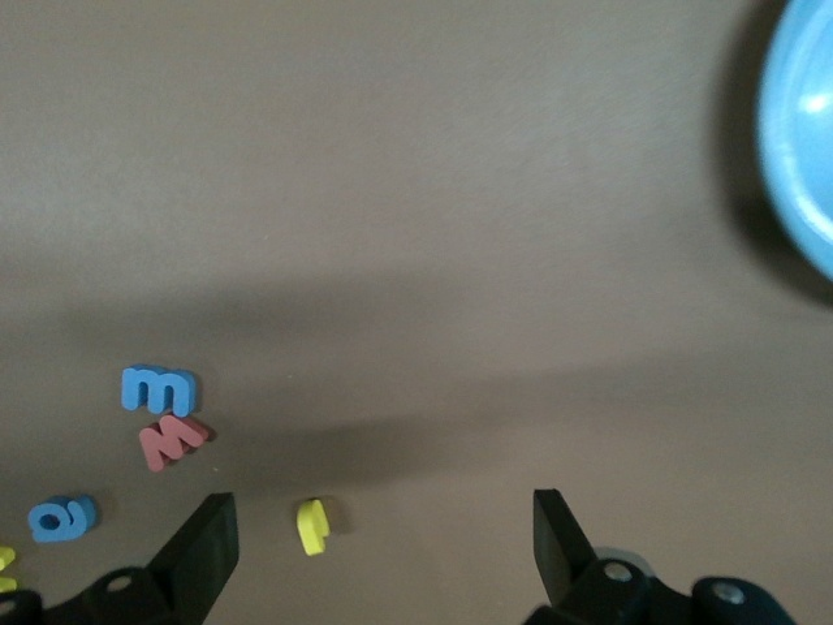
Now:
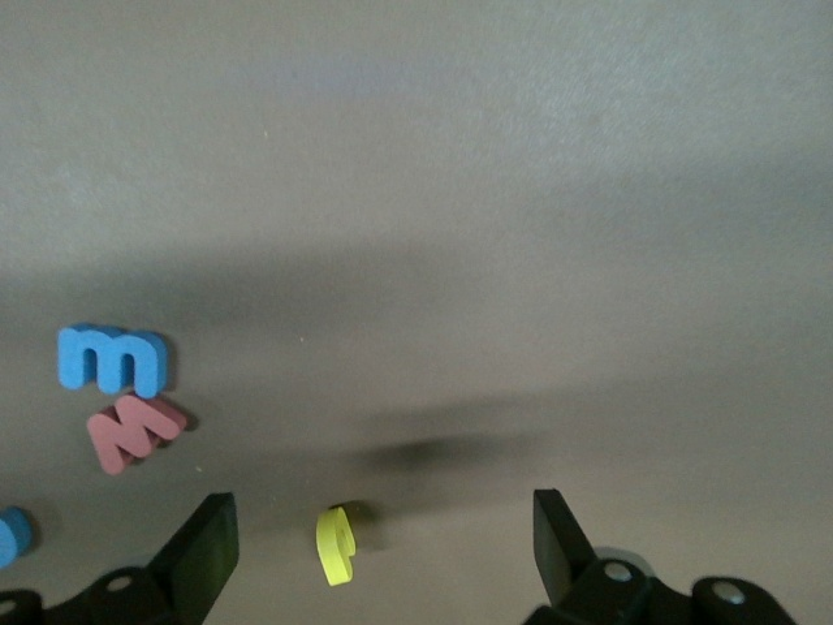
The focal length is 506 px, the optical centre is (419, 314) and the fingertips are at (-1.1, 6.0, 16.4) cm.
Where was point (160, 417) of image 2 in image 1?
[190, 431]
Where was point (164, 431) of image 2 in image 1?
[192, 441]
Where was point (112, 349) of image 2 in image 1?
[158, 383]
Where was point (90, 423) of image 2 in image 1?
[141, 434]
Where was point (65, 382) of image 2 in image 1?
[125, 405]
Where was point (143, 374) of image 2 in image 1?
[179, 400]
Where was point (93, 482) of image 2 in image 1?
[141, 477]
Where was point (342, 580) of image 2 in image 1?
[317, 551]
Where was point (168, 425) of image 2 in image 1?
[195, 436]
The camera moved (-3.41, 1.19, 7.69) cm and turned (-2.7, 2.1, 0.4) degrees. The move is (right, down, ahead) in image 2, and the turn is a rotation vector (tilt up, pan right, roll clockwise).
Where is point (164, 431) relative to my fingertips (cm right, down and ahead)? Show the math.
Same point in image 1: (192, 441)
Lens distortion: small
Corrected for the turn = (192, 441) rotated by (2.7, -2.1, -0.4) degrees = (173, 420)
Parallax in y = 420 − 431 = -11 px
Pixels from centre = 420 − 314 = 106 px
Depth = (focal length × move down − pixels from centre × move ahead) ÷ parallax = (506 × 1.19 − 106 × 7.69) ÷ (-11) = (602.14 − 815.14) ÷ (-11) = -213 ÷ (-11) = 19.4 cm
Right of the camera = (x − centre x) × depth ÷ focal length = (164 − 419) × 19.4 ÷ 506 = -9.8 cm
Down from the camera = (y − centre y) × depth ÷ focal length = (431 − 314) × 19.4 ÷ 506 = 4.5 cm
Offset = (right, down, depth) − fingertips = (-9.8, 4.5, 19.4) − (-1.1, 6.0, 16.4) = (-8.7, -1.5, 3.0) cm
Would closing now pinch that exact spot? no
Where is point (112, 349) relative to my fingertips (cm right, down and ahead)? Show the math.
Same point in image 1: (158, 383)
Lens distortion: small
Corrected for the turn = (158, 383) rotated by (2.7, -2.1, -0.4) degrees = (136, 362)
Parallax in x = 136 − 112 = 24 px
Pixels from centre = 136 − 419 = -283 px
Depth = (focal length × move right − pixels from centre × move ahead) ÷ parallax = (506 × (-3.41) − (-283) × 7.69) ÷ 24 = (-1725.46 − (-2176.27)) ÷ 24 = 450.81 ÷ 24 = 18.8 cm
Right of the camera = (x − centre x) × depth ÷ focal length = (112 − 419) × 18.8 ÷ 506 = -11.4 cm
Down from the camera = (y − centre y) × depth ÷ focal length = (349 − 314) × 18.8 ÷ 506 = 1.3 cm
Offset = (right, down, depth) − fingertips = (-11.4, 1.3, 18.8) − (-1.1, 6.0, 16.4) = (-10.3, -4.7, 2.4) cm
Would closing now pinch that exact spot? no
